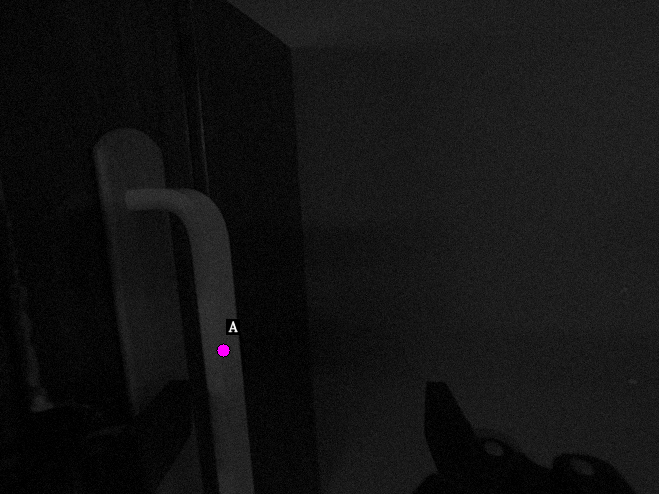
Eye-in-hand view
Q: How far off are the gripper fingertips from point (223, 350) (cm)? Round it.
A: roughly 5cm
